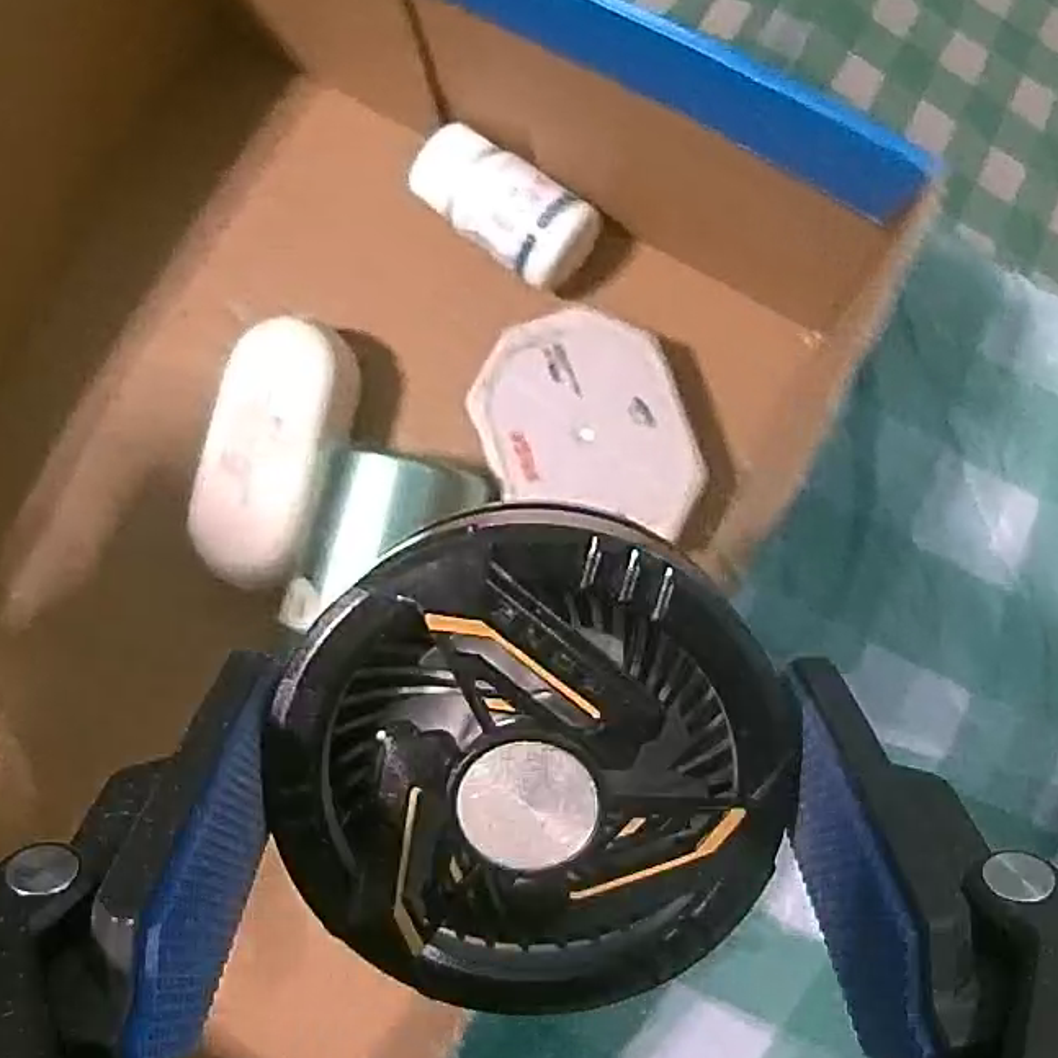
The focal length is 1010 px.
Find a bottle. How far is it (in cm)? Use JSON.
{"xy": [481, 188], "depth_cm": 27.2}
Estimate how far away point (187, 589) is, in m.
0.28
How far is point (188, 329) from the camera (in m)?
0.30
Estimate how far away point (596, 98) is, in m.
0.22
